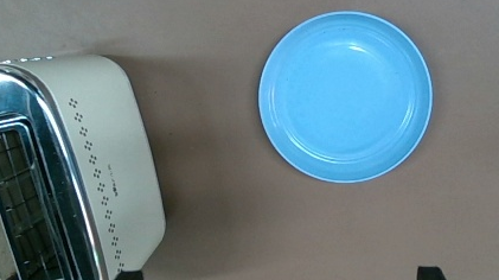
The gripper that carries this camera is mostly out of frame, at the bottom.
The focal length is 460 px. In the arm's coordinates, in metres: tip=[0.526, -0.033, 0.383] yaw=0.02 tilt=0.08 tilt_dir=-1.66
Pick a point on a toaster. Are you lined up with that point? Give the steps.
Toaster: at (46, 128)
Going straight down, the gripper lands at: (307, 103)
Offset right in the picture ≈ -0.207 m
Offset up in the picture ≈ 0.011 m, after correcting for the viewing angle (in raw pixels, the point is below the landing spot)
Picture right, in the arm's axes = (cos(yaw), sin(yaw)) = (cos(0.02), sin(0.02)) = (1.000, 0.020)
Picture up, in the arm's axes = (-sin(yaw), cos(yaw)) = (-0.020, 1.000)
Move = offset right × picture right + offset up × picture up = -0.207 × (1.000, 0.020) + 0.011 × (-0.020, 1.000) = (-0.207, 0.007) m
Goal = tip + move = (0.526, -0.033) + (-0.207, 0.007) = (0.319, -0.026) m
Length of the move = √((-0.207)² + 0.007²) = 0.207 m
Lined up (within 0.02 m)? 0.207 ≥ 0.02, so no
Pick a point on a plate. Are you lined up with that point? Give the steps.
Plate: at (345, 84)
Going straight down, the gripper lands at: (307, 103)
Offset right in the picture ≈ 0.045 m
Offset up in the picture ≈ 0.021 m
Picture right, in the arm's axes = (cos(yaw), sin(yaw)) = (cos(0.02), sin(0.02)) = (1.000, 0.020)
Picture up, in the arm's axes = (-sin(yaw), cos(yaw)) = (-0.020, 1.000)
Move = offset right × picture right + offset up × picture up = 0.045 × (1.000, 0.020) + 0.021 × (-0.020, 1.000) = (0.045, 0.022) m
Goal = tip + move = (0.526, -0.033) + (0.045, 0.022) = (0.571, -0.011) m
Length of the move = √(0.045² + 0.022²) = 0.050 m
Lined up (within 0.02 m)? 0.050 ≥ 0.02, so no
